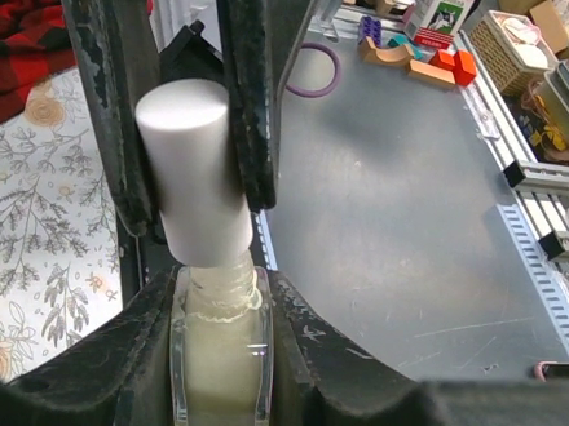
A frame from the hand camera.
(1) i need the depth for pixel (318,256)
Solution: Around 22.6 inches
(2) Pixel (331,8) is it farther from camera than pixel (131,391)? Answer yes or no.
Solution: Yes
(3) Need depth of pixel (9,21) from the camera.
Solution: Around 21.2 inches
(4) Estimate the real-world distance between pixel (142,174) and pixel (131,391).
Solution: Around 1.4 inches
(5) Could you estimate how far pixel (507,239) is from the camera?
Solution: Around 28.3 inches
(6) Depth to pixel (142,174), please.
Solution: Around 3.5 inches
